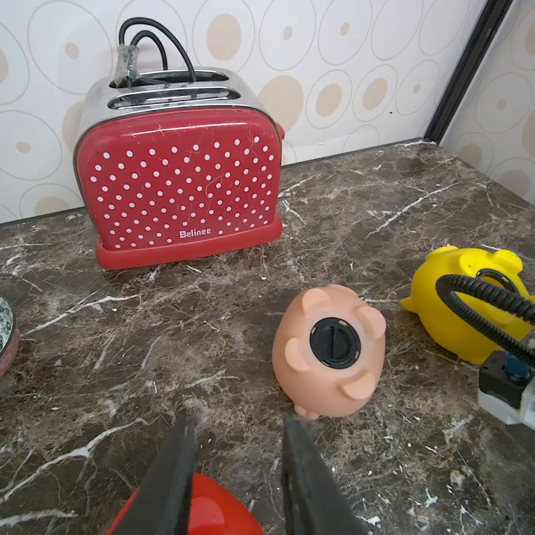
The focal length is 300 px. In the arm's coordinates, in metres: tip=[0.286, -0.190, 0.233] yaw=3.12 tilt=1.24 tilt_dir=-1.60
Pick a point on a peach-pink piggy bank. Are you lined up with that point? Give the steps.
Peach-pink piggy bank: pixel (328, 351)
Spot straight below the gripper: (231, 507)
Offset right in the picture ≈ 0.085 m
Offset up in the picture ≈ 0.103 m
Picture right, in the arm's axes = (cos(yaw), sin(yaw)) = (cos(3.12), sin(3.12)) = (-1.000, 0.022)
Picture up, in the arm's axes = (-sin(yaw), cos(yaw)) = (-0.022, -1.000)
Move = offset right * picture right + offset up * picture up = 0.085 * (-1.000, 0.022) + 0.103 * (-0.022, -1.000) = (-0.087, -0.101) m
Goal = tip + move = (0.286, -0.190) + (-0.087, -0.101) = (0.199, -0.291) m
Length of the move = sqrt((-0.087)^2 + (-0.101)^2) = 0.133 m
Lined up (within 0.02 m)? 0.133 >= 0.02, so no
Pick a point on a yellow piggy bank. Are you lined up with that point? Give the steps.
Yellow piggy bank: pixel (441, 319)
Spot straight below the gripper: (231, 507)
Offset right in the picture ≈ 0.230 m
Offset up in the picture ≈ 0.159 m
Picture right, in the arm's axes = (cos(yaw), sin(yaw)) = (cos(3.12), sin(3.12)) = (-1.000, 0.022)
Picture up, in the arm's axes = (-sin(yaw), cos(yaw)) = (-0.022, -1.000)
Move = offset right * picture right + offset up * picture up = 0.230 * (-1.000, 0.022) + 0.159 * (-0.022, -1.000) = (-0.233, -0.154) m
Goal = tip + move = (0.286, -0.190) + (-0.233, -0.154) = (0.053, -0.344) m
Length of the move = sqrt((-0.233)^2 + (-0.154)^2) = 0.279 m
Lined up (within 0.02 m)? 0.279 >= 0.02, so no
